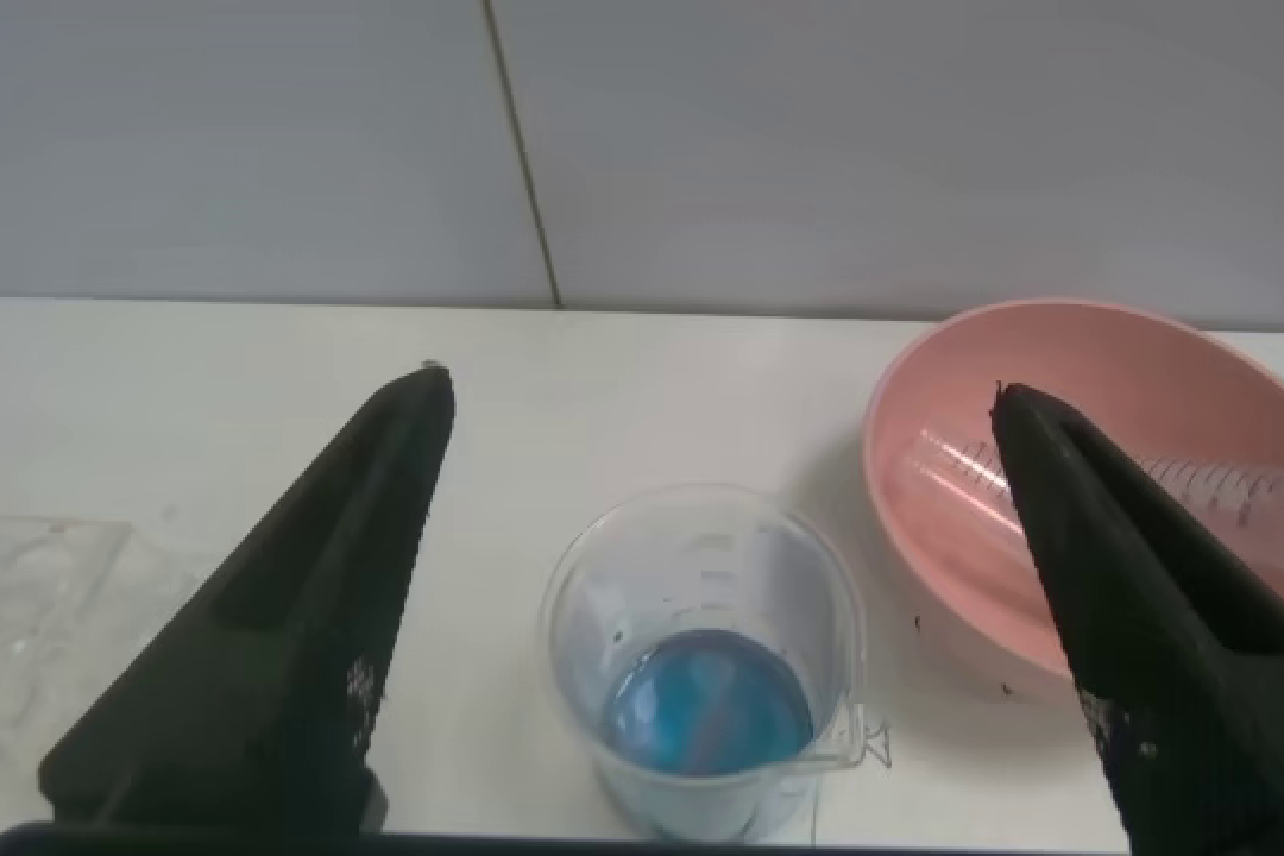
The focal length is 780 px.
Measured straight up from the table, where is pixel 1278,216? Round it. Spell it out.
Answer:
six centimetres
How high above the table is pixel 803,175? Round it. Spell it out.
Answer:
eight centimetres
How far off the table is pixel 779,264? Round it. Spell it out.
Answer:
three centimetres
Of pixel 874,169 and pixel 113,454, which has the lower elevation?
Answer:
pixel 113,454
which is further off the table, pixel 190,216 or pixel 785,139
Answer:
pixel 785,139
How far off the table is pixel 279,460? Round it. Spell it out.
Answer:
zero centimetres
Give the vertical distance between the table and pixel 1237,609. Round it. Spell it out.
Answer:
twenty centimetres
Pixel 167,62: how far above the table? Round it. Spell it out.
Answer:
fourteen centimetres
